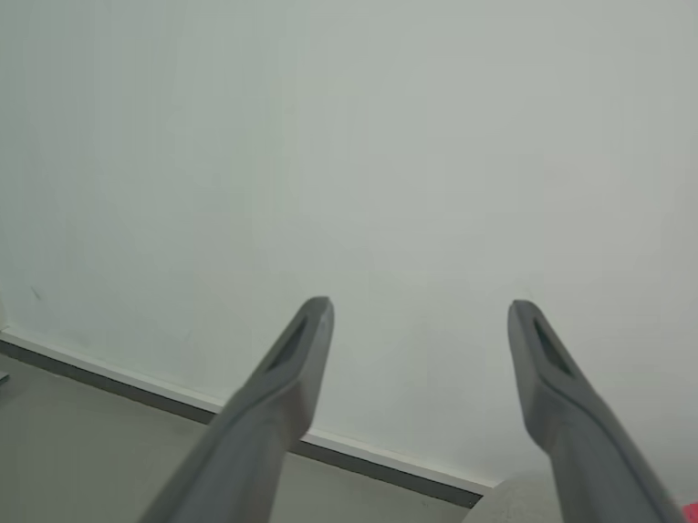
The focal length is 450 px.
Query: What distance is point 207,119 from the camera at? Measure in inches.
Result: about 26.3 inches
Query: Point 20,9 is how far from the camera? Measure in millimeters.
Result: about 725 millimeters
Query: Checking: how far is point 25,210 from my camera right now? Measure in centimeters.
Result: about 86.9 centimeters
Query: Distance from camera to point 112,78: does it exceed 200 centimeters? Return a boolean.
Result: false
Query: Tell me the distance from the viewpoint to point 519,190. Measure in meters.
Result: about 0.531 meters
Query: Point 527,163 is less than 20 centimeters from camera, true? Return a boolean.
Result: false
